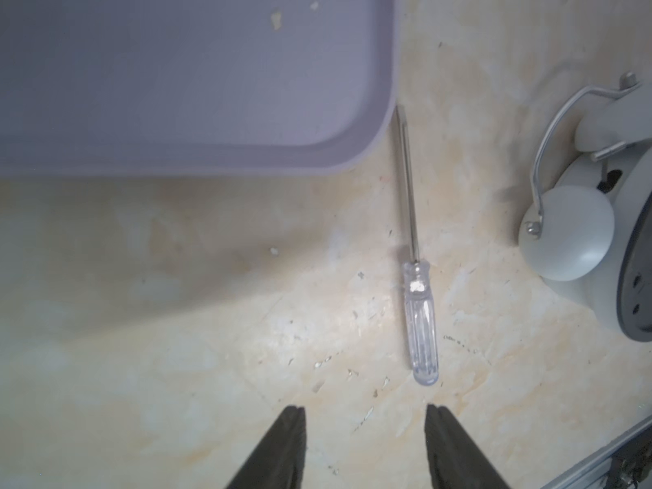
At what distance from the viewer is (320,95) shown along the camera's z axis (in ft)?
0.365

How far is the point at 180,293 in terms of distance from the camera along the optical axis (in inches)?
4.72

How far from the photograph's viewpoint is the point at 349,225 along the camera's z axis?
5.20 inches

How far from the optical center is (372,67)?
114 mm

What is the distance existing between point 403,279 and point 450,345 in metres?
0.063

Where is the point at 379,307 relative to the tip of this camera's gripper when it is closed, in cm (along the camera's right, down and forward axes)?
(1.9, -2.2, 5.6)

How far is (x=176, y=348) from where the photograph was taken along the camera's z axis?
125mm

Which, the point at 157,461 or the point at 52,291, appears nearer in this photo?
the point at 52,291

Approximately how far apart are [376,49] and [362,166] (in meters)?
0.043

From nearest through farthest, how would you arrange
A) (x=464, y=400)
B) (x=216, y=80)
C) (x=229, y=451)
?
(x=216, y=80) < (x=229, y=451) < (x=464, y=400)

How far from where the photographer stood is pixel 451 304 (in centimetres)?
16.1

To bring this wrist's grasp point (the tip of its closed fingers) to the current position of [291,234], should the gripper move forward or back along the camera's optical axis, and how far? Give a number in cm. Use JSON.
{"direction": "forward", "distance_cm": 3.4}

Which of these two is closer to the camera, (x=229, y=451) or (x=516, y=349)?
(x=229, y=451)

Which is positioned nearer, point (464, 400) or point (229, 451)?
point (229, 451)

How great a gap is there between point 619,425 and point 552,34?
399mm

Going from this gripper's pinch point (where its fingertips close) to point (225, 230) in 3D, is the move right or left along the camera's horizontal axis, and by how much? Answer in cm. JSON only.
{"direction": "left", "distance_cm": 5.1}

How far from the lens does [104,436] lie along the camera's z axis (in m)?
0.126

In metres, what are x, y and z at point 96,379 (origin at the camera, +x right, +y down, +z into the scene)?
(-0.091, 0.051, 0.119)

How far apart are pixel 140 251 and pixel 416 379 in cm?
15.7

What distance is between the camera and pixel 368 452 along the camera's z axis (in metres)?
0.173

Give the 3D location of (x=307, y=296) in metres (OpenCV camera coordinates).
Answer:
(-0.008, 0.024, 0.135)

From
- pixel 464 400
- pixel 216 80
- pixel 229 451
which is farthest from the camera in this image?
pixel 464 400

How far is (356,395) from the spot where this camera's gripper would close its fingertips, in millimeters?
74

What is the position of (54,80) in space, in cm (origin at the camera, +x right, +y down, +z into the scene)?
(-7.8, -4.5, 9.2)

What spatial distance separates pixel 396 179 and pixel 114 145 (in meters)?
0.108

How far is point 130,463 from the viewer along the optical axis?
0.435ft

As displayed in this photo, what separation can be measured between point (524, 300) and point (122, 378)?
0.759 feet
